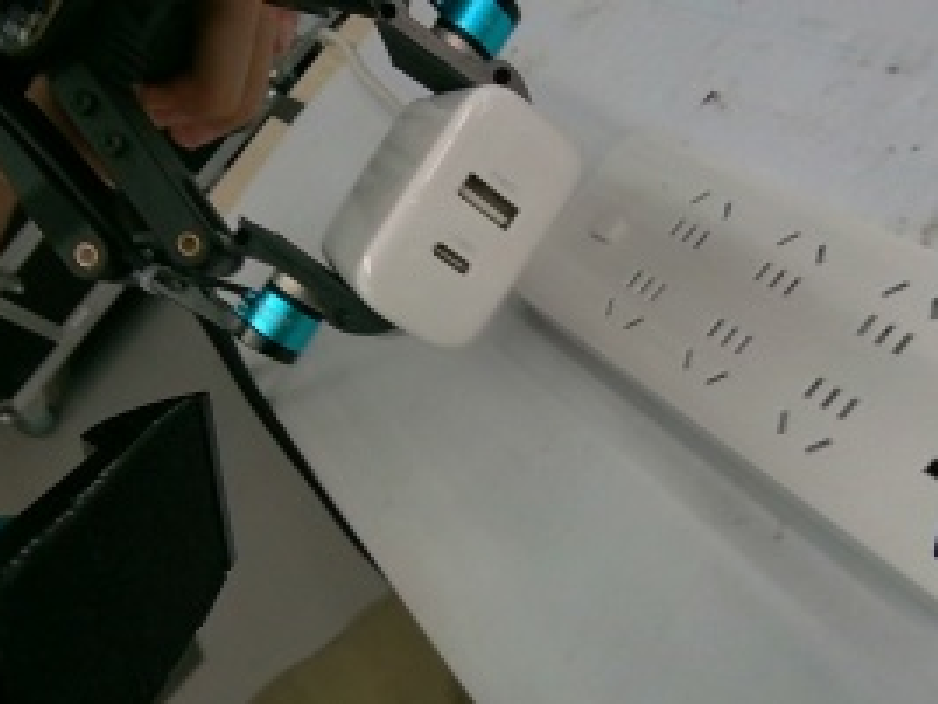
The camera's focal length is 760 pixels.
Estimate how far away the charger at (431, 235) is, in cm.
13.7
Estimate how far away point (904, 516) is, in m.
0.21
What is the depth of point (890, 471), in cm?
21.3
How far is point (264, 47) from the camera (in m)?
0.21
